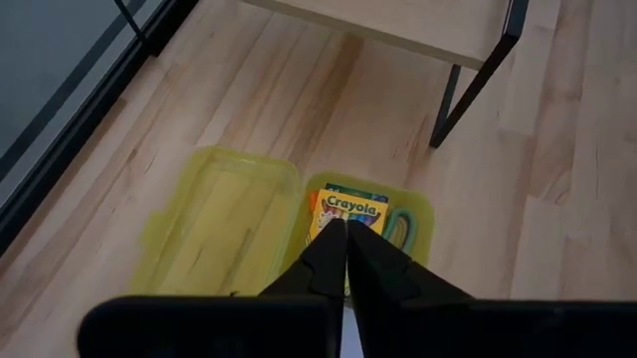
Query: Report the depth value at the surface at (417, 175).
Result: About 38.2 centimetres.
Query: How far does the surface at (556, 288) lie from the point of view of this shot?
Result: About 33.6 centimetres.
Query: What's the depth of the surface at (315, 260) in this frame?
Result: About 7.4 centimetres.
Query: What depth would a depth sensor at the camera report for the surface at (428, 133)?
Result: About 40.3 centimetres.
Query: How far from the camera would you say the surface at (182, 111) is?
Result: About 41.2 centimetres.
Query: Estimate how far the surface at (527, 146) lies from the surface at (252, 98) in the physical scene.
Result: About 35.3 centimetres.
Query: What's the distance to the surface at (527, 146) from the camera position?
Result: About 39.7 centimetres.
